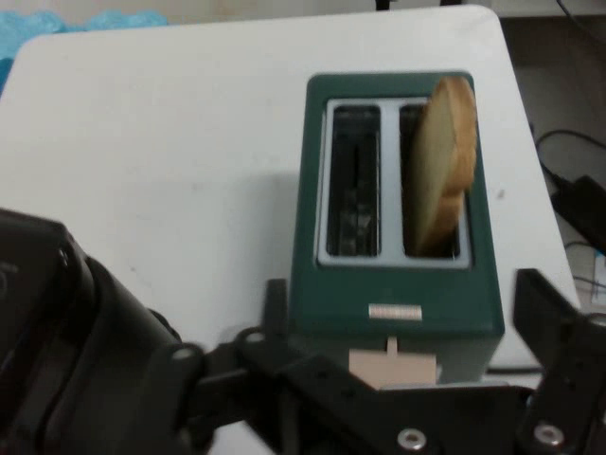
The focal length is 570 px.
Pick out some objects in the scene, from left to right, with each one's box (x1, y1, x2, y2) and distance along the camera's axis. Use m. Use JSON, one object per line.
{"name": "blue plastic bag", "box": [0, 10, 168, 94], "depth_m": 0.960}
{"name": "bread slice", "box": [402, 77, 477, 257], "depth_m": 0.365}

